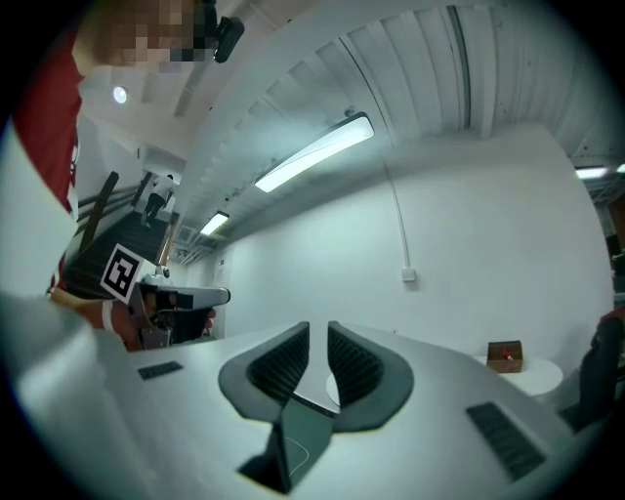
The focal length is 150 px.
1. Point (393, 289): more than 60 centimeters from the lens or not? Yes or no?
yes
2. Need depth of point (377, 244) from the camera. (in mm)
approximately 1175 millimeters
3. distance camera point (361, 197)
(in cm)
approximately 137.5 centimeters
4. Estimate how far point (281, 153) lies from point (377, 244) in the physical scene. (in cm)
approximately 137.7 centimeters
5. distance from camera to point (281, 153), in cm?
approximately 143.7 centimeters
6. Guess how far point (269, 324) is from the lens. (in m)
approximately 1.698 meters
